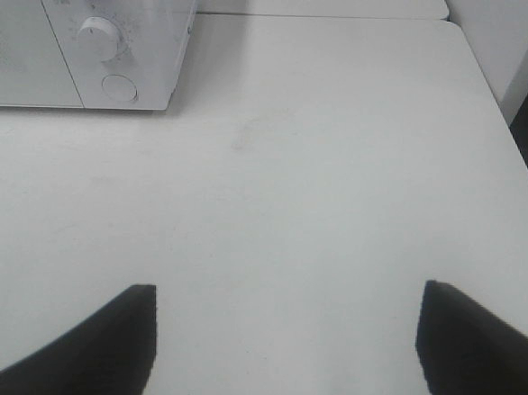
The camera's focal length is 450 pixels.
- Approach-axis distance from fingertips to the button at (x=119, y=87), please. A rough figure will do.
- 40 centimetres
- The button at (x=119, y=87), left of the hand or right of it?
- left
